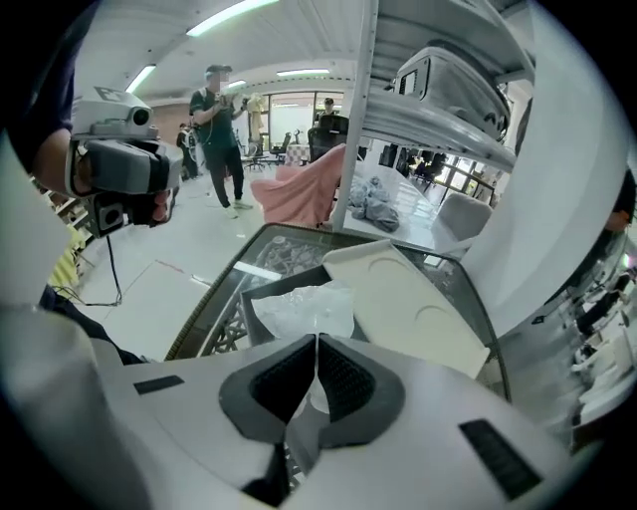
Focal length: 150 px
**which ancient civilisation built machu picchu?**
the inca built machu picchu in the 15th century.

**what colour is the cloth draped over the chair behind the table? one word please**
pink

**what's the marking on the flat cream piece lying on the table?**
curved, rounded outlines

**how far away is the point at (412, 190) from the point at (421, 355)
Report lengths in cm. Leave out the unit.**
129.2

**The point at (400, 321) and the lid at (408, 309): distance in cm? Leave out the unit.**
2.4

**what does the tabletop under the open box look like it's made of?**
clear glass

